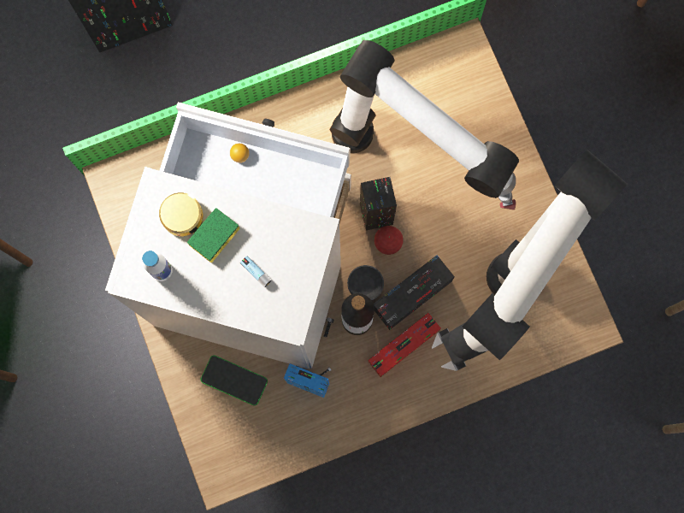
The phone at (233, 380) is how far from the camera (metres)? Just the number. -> 2.68
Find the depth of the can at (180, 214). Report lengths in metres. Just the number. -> 2.19
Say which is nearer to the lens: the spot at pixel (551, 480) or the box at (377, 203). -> box at (377, 203)
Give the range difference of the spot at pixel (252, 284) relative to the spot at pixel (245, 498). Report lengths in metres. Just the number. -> -1.26
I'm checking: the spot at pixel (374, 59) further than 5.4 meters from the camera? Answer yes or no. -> no
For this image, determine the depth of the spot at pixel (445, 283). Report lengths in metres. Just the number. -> 2.66
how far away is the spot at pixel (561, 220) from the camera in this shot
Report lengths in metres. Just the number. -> 2.04
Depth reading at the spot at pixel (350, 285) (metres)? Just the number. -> 2.71
